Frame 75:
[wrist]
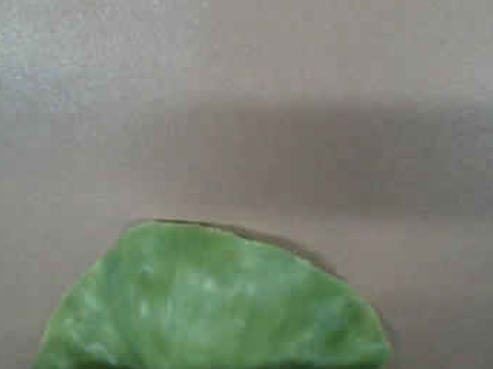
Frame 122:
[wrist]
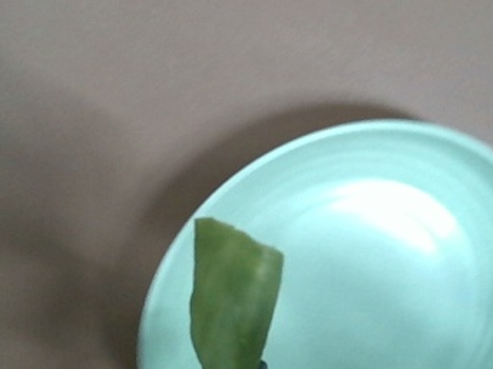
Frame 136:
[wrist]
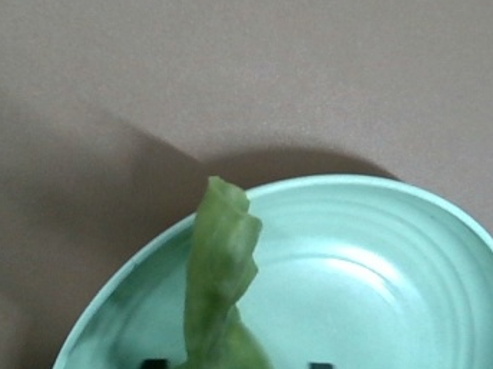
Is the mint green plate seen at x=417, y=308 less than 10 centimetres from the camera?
No.
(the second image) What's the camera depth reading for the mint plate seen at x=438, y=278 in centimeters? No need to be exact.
About 25 centimetres.
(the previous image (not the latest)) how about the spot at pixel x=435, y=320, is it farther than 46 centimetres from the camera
No.
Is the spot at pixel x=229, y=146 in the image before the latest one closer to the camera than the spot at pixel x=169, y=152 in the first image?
No.
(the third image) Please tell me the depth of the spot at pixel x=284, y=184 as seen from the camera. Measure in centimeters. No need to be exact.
About 18 centimetres.
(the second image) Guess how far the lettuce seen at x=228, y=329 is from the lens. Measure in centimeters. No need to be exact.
About 12 centimetres.
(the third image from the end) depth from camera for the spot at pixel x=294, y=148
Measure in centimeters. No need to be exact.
About 15 centimetres.
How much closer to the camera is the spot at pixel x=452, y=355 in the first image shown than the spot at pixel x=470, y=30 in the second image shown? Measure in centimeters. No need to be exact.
8 centimetres.
